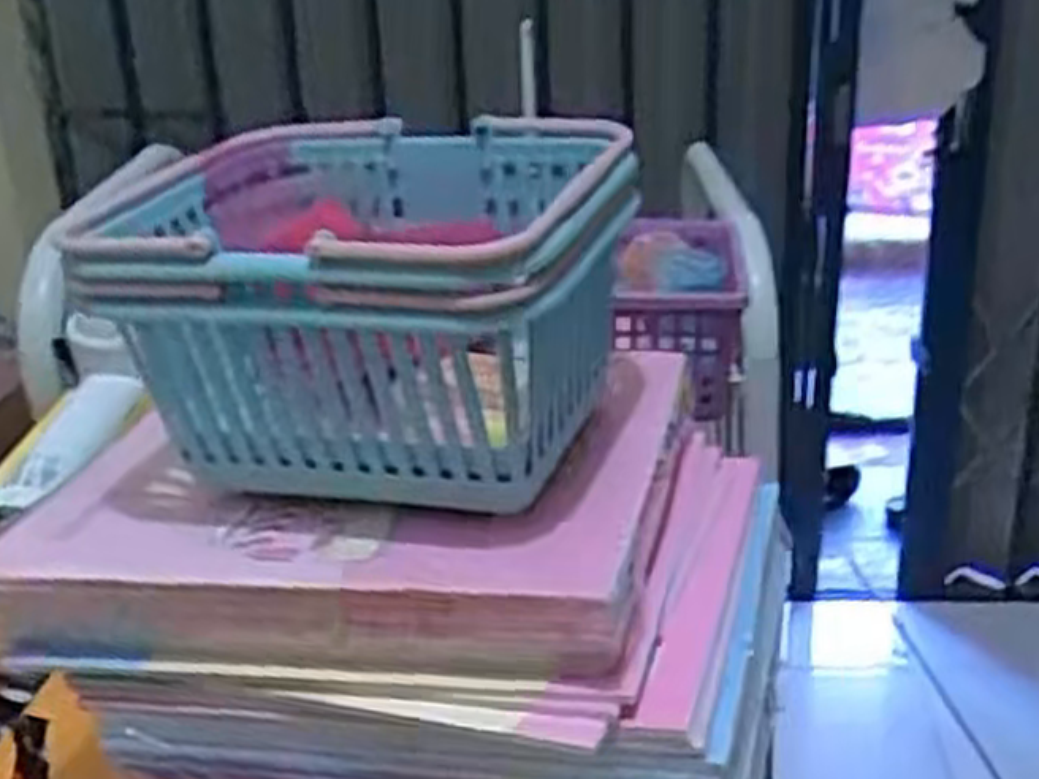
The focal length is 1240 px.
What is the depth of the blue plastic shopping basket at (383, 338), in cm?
41.6
